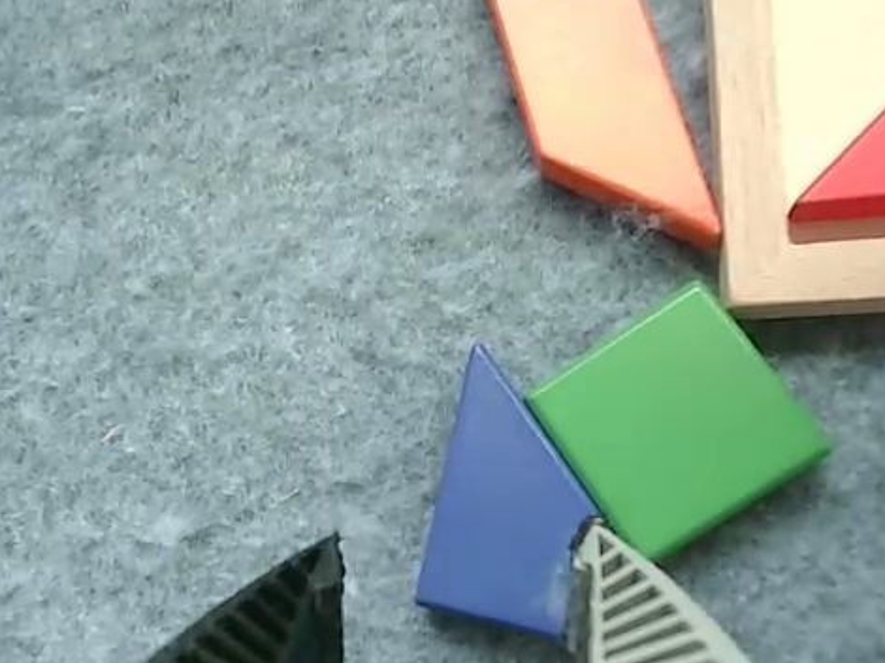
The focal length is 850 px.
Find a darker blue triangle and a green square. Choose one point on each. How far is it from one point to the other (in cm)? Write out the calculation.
Darker blue triangle: pixel (501, 503), depth ≈ 14.1 cm
Green square: pixel (673, 424), depth ≈ 13.7 cm
Difference across the image ≈ 3.0 cm
Depth difference = 14.1 - 13.7 = 0.4 cm
Straight-line distance = √(difference across the image² + depth difference²) = √(3.0² + 0.4²) = 3.0 cm
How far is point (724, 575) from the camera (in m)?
0.141
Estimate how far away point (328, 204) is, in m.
0.170
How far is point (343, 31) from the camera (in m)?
0.176
